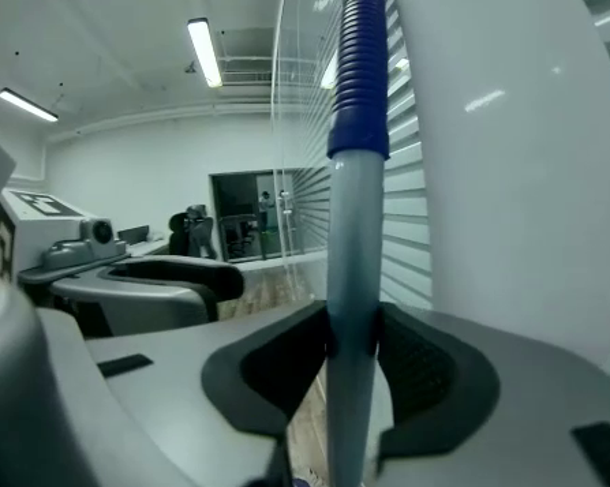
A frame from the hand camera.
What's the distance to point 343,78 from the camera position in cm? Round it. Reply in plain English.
From the lens, point 343,78 is about 8 cm away.
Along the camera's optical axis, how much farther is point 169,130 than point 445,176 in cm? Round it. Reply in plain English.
The front-to-back separation from point 445,176 back to point 169,130 is 301 cm.
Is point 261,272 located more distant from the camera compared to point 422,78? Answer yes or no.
Yes
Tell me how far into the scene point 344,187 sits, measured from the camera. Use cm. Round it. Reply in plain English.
Point 344,187 appears at a camera distance of 9 cm.
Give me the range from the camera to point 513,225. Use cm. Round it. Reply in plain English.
Point 513,225 appears at a camera distance of 6 cm.
